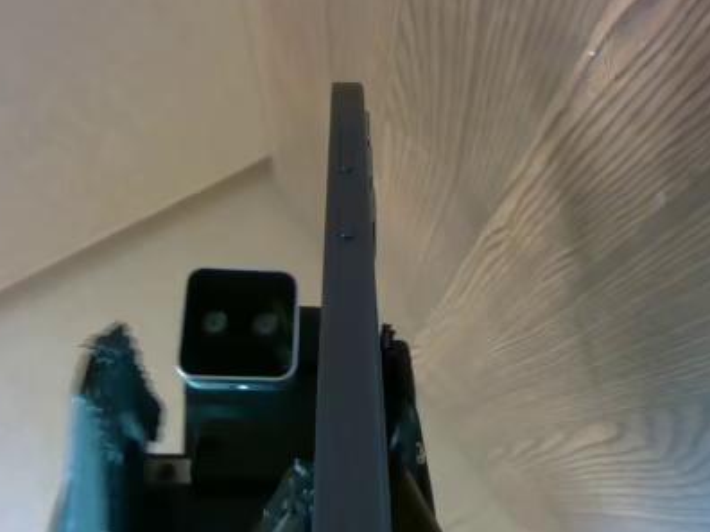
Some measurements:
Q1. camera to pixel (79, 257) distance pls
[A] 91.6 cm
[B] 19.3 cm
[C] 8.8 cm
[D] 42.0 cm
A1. [A] 91.6 cm

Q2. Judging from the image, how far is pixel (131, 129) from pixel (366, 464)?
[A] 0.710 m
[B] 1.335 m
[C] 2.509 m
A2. [A] 0.710 m

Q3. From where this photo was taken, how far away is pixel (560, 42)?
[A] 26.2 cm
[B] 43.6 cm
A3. [A] 26.2 cm

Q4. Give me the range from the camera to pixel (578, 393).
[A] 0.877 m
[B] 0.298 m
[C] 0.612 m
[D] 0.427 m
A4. [D] 0.427 m

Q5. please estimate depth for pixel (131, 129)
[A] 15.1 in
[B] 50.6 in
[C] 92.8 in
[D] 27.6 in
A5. [D] 27.6 in

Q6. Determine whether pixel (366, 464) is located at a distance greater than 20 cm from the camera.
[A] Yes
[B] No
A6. [B] No

